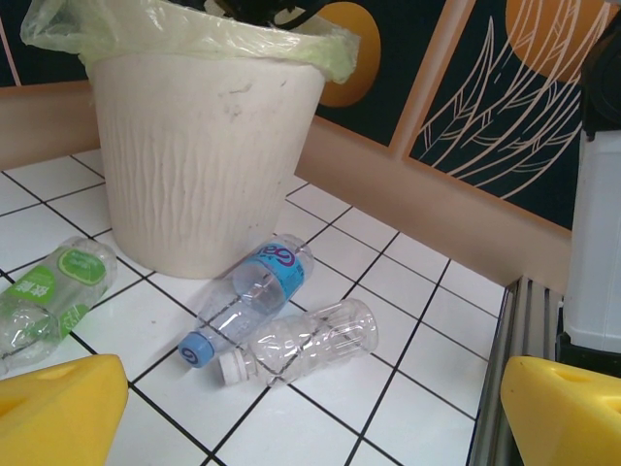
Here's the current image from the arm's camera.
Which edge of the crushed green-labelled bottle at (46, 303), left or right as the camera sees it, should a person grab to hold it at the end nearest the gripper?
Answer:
right
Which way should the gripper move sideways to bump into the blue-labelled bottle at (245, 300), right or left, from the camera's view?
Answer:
left
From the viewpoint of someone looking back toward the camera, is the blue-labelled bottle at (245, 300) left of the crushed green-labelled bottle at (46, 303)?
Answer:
yes
